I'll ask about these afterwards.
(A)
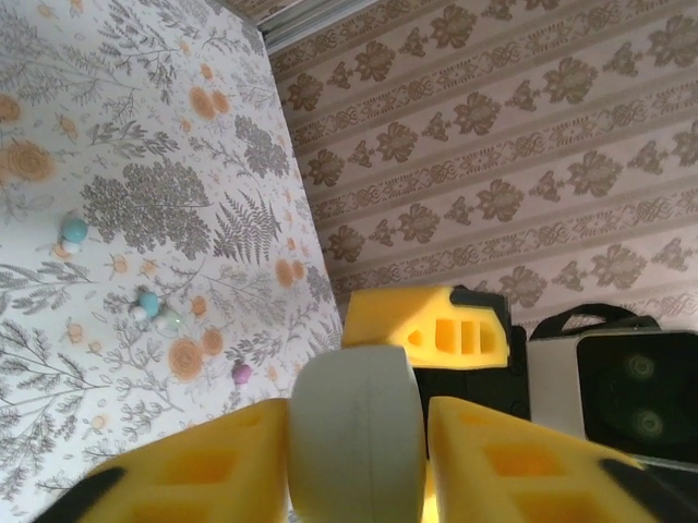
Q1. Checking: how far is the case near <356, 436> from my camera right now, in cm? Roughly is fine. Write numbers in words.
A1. eight centimetres

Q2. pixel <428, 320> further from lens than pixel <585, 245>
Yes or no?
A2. no

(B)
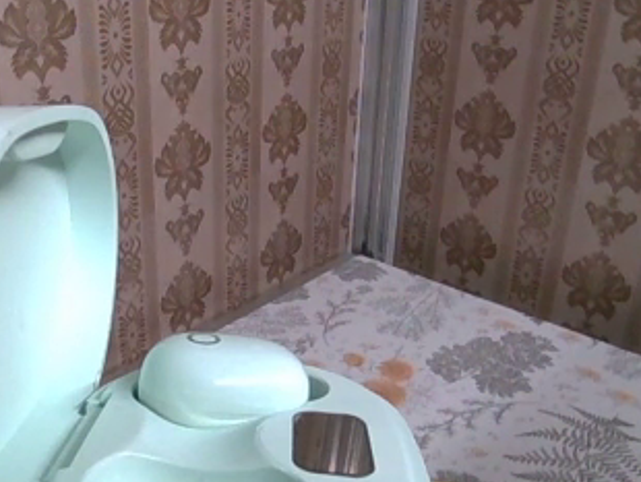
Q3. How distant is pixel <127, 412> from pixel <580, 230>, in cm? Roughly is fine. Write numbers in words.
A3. eighty centimetres

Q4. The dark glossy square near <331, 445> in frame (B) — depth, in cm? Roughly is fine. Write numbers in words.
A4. nine centimetres

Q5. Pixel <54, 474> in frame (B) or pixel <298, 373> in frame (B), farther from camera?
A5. pixel <298, 373> in frame (B)

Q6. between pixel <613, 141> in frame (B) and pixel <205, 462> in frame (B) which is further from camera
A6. pixel <613, 141> in frame (B)

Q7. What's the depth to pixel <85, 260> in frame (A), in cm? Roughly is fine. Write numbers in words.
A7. thirty-three centimetres

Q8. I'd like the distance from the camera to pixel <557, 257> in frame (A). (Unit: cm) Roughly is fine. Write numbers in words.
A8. sixty-five centimetres

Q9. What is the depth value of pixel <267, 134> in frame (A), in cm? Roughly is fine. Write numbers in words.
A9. sixty-four centimetres

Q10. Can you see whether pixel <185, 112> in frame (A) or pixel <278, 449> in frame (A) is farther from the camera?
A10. pixel <185, 112> in frame (A)

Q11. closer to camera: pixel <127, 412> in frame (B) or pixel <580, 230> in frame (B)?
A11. pixel <127, 412> in frame (B)

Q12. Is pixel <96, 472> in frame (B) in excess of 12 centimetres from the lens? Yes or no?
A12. no

